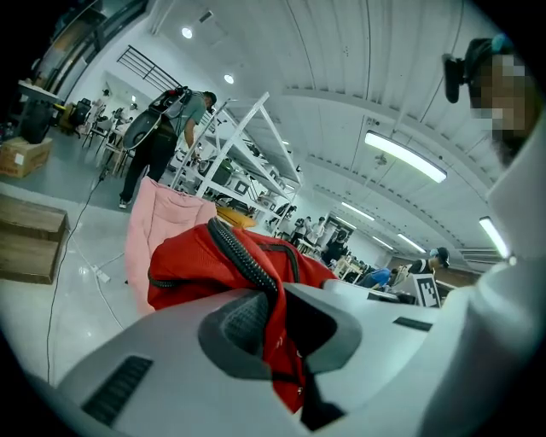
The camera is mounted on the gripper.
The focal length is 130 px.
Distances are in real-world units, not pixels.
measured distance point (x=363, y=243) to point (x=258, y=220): 411 centimetres
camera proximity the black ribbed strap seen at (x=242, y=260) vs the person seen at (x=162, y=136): the black ribbed strap
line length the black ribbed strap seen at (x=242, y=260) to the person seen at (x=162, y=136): 154 centimetres
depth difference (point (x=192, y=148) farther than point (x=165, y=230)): 41 centimetres
